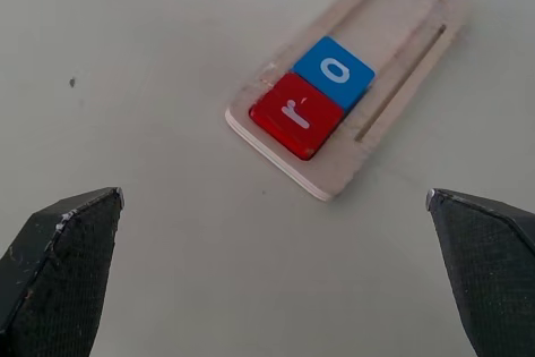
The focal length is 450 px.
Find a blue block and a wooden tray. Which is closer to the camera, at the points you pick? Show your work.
Blue block: at (327, 67), depth: about 20.0 cm
Wooden tray: at (395, 19), depth: about 22.7 cm
Compare the depths: 20.0 < 22.7
Closer: blue block
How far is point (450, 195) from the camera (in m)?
0.093
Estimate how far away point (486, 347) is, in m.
0.079
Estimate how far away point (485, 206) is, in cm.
8.2
